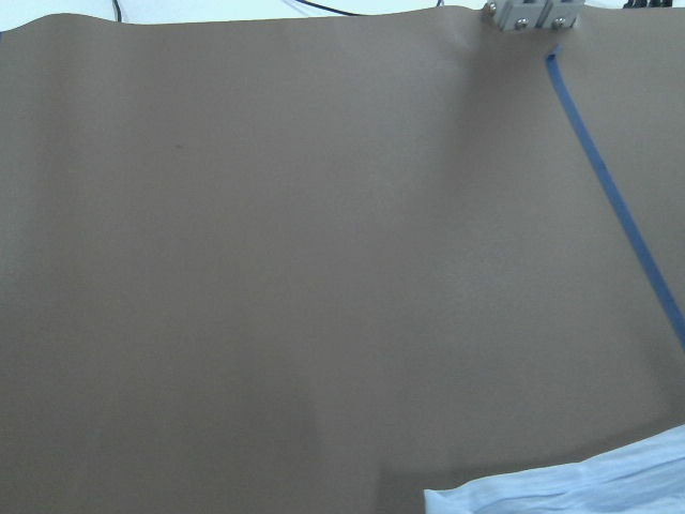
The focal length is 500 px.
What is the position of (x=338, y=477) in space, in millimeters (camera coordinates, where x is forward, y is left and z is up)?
(235, 2, -102)

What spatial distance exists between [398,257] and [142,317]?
5.70 inches

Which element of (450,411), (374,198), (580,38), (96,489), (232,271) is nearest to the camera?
(96,489)

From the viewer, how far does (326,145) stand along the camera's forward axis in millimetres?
327

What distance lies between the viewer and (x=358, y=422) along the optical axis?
0.247 meters

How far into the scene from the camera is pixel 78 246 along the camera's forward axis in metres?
0.275

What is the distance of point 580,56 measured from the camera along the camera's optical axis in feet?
1.292

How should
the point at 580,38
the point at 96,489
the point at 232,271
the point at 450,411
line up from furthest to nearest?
the point at 580,38 > the point at 232,271 > the point at 450,411 > the point at 96,489

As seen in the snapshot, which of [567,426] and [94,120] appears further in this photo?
[94,120]

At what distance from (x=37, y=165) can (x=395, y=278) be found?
22.3cm

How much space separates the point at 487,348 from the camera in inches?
10.73

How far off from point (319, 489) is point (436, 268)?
13.6 cm

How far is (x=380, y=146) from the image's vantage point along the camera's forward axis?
331 mm

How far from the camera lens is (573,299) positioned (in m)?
0.292

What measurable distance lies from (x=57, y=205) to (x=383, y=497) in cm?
23.8

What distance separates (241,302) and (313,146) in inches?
4.62

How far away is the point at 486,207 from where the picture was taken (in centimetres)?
31.7

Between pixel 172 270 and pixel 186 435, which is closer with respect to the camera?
pixel 186 435

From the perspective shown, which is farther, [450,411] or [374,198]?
[374,198]

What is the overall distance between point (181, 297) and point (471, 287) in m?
0.163

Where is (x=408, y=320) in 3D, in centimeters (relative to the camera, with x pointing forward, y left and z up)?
(27.5, -3.6, -3.4)

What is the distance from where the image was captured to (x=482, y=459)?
0.805 ft

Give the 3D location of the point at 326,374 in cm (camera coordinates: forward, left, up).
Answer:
(25.6, 0.8, -5.9)
